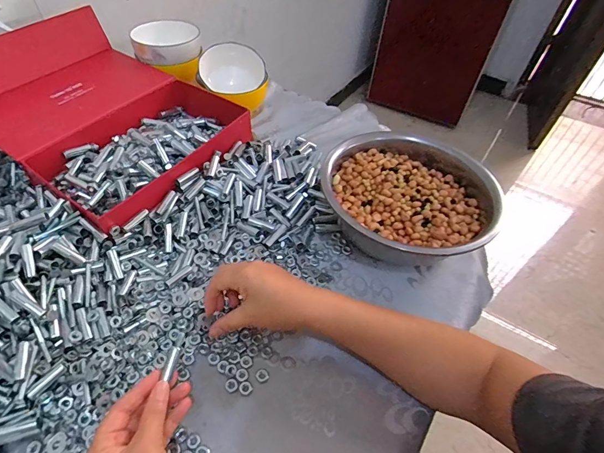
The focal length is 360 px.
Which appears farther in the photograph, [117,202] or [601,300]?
[601,300]

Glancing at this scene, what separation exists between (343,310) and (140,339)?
8.98 inches

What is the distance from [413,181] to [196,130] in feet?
1.139

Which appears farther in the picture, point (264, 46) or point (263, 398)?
point (264, 46)

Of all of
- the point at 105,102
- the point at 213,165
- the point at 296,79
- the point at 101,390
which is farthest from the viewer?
the point at 296,79

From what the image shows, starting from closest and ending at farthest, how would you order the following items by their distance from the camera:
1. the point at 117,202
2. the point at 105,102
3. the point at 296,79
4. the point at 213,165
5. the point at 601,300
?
the point at 117,202
the point at 213,165
the point at 105,102
the point at 601,300
the point at 296,79

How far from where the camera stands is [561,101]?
1635 mm

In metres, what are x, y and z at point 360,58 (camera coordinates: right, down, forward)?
(0.313, -0.914, 2.005)

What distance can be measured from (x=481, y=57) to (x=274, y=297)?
1.834 metres

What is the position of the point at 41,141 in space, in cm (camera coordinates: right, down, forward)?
(-38.8, -12.6, 51.2)

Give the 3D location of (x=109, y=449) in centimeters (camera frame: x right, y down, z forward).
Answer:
(-15.1, 17.5, 27.3)

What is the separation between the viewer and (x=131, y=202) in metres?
0.462

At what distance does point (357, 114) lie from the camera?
71.7 cm

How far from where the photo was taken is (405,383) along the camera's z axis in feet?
1.256

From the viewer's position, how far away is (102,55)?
2.194 feet

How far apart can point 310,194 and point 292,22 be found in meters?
1.409

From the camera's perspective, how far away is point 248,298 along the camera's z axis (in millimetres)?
371

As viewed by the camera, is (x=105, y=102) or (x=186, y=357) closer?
(x=186, y=357)

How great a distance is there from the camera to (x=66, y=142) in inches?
20.77

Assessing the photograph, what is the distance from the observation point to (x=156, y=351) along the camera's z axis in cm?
39.2

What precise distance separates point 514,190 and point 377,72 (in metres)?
1.004

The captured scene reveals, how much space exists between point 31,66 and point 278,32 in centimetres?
122.2

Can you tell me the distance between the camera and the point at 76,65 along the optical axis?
2.088 feet
